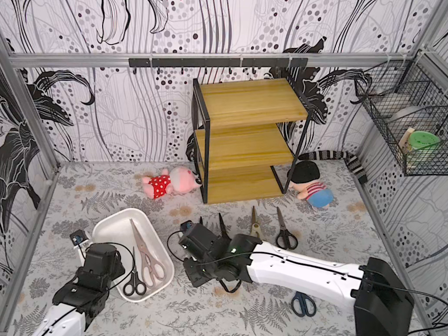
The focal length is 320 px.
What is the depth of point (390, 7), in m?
0.852
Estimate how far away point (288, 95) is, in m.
0.940
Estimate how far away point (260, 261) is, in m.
0.556
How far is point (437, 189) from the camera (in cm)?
88.7
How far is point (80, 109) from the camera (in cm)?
109.0
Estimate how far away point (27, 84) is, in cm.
101.2
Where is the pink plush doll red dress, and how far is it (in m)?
(180, 179), 1.096 m
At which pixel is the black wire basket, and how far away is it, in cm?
(434, 124), 90.1 cm
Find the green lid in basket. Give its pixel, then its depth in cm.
(418, 140), 81.2 cm
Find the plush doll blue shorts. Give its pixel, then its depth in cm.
(304, 175), 108.8 cm
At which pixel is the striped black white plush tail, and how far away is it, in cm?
(355, 163), 122.8 cm
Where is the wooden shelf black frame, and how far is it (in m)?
(248, 135), 1.093 m
